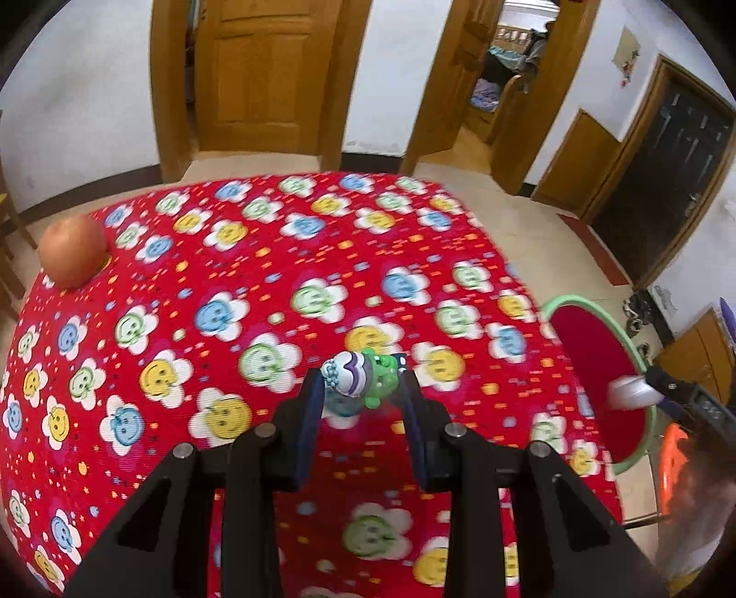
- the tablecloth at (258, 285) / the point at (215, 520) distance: 16.2 cm.
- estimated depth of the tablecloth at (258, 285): 20.2 cm.
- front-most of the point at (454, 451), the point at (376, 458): The point at (454, 451).
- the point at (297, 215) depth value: 26.1 cm.
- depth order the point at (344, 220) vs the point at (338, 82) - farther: The point at (338, 82).
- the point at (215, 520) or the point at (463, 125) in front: The point at (215, 520).
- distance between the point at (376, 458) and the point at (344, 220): 21.1 cm.
